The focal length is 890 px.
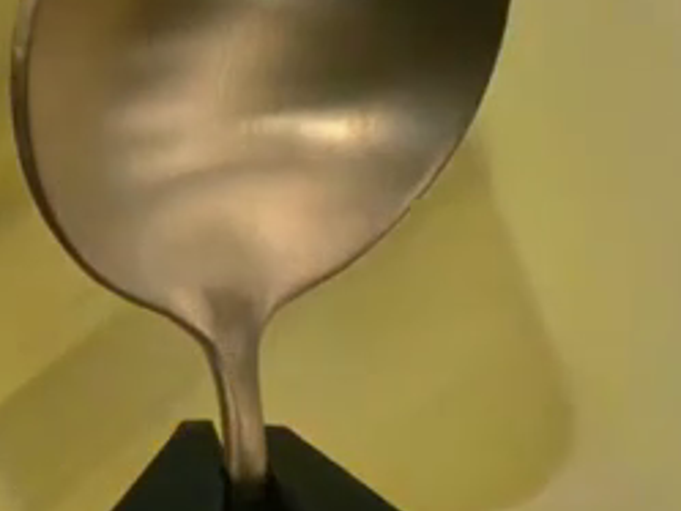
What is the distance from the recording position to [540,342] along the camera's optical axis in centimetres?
18.4

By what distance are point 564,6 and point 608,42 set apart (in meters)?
0.01

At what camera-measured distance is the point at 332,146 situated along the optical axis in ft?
0.32

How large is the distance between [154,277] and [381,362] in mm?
91

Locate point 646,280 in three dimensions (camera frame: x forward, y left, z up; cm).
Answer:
(18.5, -5.7, -0.5)

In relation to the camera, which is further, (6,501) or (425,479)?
(425,479)

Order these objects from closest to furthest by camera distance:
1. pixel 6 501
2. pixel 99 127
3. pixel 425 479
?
pixel 99 127, pixel 6 501, pixel 425 479

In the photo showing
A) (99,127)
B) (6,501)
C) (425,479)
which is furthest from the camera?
(425,479)

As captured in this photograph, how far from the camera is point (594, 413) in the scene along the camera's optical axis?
19.2cm

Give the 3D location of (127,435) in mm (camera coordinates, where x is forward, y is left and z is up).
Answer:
(168, 42, -35)

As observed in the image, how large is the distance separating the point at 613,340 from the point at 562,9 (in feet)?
0.21

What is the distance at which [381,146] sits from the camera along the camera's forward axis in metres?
0.10

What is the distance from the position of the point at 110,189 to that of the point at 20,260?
0.07 m

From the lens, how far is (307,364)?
0.567ft

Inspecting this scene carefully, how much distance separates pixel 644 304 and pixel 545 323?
0.064 feet

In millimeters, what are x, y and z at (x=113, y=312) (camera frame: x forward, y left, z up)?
(160, 42, -11)

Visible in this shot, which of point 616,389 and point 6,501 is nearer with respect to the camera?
point 6,501

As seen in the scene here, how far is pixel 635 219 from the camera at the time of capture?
18.0 cm

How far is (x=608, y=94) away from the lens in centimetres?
17.1

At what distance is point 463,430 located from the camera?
18.6 cm

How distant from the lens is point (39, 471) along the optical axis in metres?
0.17

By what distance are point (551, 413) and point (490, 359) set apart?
0.02 meters

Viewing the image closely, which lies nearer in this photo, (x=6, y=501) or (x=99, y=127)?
(x=99, y=127)
